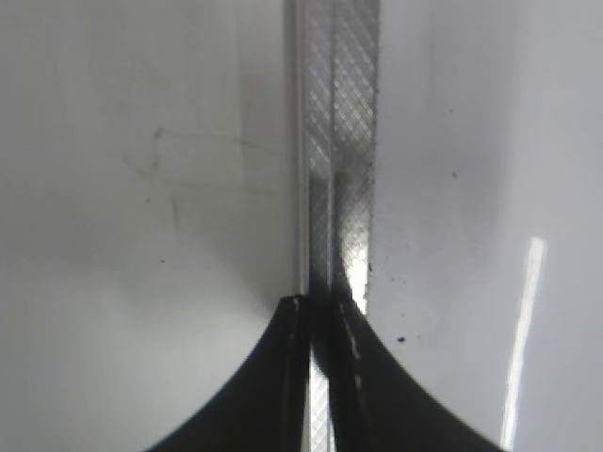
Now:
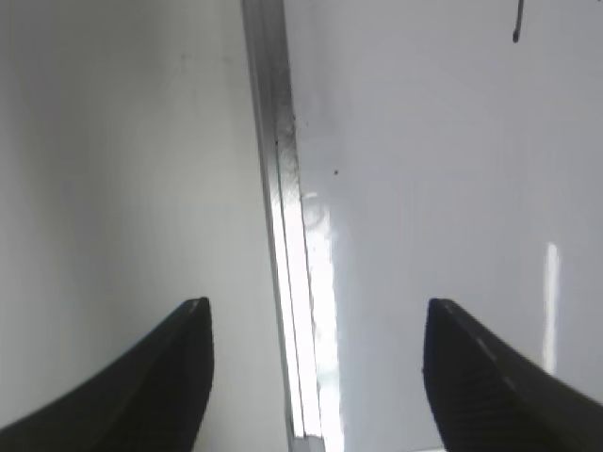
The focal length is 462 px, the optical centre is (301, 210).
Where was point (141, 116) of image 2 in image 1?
[59, 246]
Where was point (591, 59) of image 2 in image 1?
out of view
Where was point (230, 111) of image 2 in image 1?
[249, 238]
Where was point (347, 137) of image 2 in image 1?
[472, 288]
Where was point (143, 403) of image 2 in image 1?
on the gripper
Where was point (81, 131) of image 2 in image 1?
out of view
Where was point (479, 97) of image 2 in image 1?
out of view
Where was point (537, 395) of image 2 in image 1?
on the gripper
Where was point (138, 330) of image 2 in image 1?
out of view
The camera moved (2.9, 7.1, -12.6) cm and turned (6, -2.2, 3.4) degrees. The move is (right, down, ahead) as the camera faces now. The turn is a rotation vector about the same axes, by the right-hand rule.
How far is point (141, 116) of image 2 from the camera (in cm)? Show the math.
In image 1: (59, 246)
Lens distortion: small
Without the rotation = (59, 246) rotated by (-6, 2.2, -3.4) degrees = (82, 308)
Disparity in y = 308 - 116 = 192 px
Pixels from centre = 308 - 210 = 98 px
Depth = (focal length · move down - pixels from centre · move ahead) / disparity = (462 · 7.1 - 98 · (-12.6)) / 192 = (3280.2 - (-1234.8)) / 192 = 4515 / 192 = 23.5 cm
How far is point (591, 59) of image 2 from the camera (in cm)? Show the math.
In image 1: out of view, so can't triangulate
Depth by eye ≈ 25.9 cm
